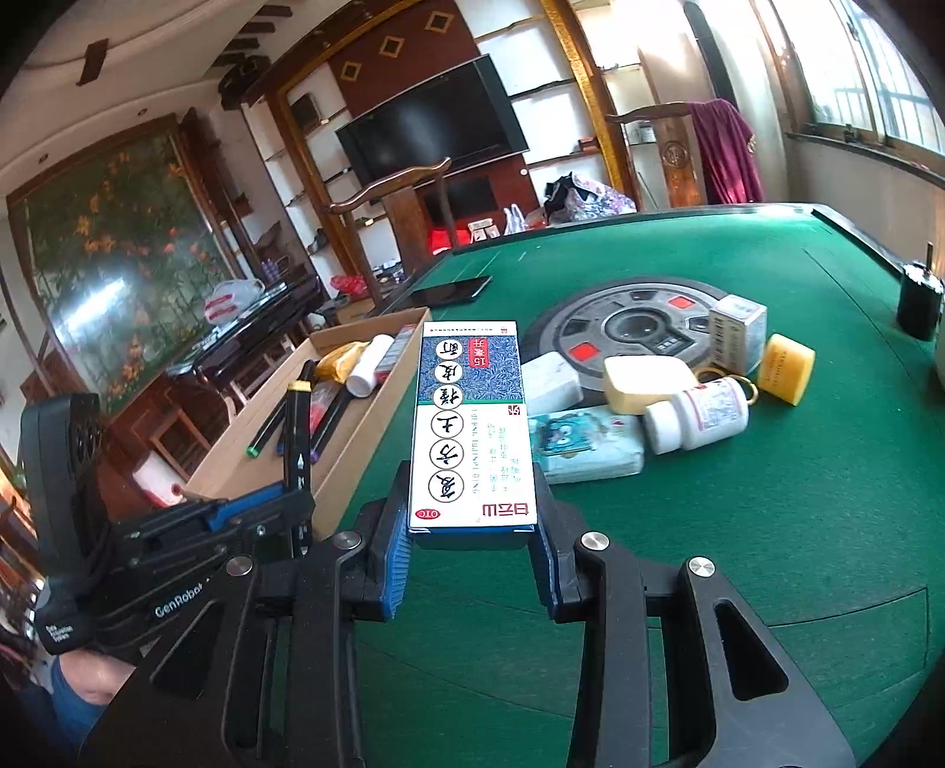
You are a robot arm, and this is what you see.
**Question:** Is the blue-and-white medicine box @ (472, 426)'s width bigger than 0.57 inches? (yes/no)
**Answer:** yes

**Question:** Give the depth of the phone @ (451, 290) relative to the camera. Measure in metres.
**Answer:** Close to 0.55 metres.

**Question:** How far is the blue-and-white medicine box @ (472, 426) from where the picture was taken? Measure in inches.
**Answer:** 4 inches.

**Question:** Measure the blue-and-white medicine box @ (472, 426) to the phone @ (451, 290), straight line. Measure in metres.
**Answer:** Somewhere around 0.48 metres.

